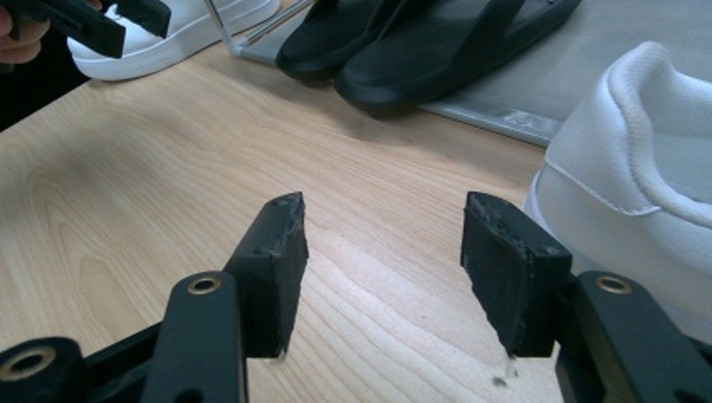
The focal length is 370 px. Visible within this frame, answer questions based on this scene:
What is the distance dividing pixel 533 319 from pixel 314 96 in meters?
0.312

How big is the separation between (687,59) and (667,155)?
6.34 inches

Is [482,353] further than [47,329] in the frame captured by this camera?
No

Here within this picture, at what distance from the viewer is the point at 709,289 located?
0.386 ft

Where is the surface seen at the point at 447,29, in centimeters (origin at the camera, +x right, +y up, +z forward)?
(7.7, 14.4, 30.4)

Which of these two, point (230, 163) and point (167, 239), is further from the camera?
point (230, 163)

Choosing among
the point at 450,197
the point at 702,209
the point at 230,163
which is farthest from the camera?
the point at 230,163

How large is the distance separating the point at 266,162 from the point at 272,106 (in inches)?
3.08

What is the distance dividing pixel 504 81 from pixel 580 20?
112 mm

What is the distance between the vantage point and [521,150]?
0.252 meters

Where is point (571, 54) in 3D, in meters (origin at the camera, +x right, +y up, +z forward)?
(0.180, 0.122, 0.301)

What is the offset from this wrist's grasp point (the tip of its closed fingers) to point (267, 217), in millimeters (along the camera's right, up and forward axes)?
(-29, 3, -26)

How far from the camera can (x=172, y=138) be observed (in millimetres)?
360

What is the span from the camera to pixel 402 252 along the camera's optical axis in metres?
0.221

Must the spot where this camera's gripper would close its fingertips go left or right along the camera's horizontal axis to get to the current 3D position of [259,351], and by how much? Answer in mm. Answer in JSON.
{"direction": "left", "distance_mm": 28}

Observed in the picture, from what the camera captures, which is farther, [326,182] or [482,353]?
[326,182]

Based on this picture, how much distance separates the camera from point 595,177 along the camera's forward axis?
0.428 ft

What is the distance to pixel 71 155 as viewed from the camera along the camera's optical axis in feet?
1.255

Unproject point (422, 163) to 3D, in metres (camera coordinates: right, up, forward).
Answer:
(0.049, 0.027, 0.264)

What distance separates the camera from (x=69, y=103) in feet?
1.532

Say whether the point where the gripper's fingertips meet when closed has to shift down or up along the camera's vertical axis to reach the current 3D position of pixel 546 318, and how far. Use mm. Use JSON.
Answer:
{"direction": "down", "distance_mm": 17}

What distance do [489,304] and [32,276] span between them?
34.1 centimetres

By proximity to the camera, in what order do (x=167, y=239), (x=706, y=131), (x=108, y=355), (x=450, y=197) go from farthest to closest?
(x=167, y=239), (x=450, y=197), (x=706, y=131), (x=108, y=355)

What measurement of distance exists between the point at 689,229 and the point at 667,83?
0.065 meters

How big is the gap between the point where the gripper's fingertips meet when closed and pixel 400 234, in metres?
0.120

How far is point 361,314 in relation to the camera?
202mm

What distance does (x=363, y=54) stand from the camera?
30.5 cm
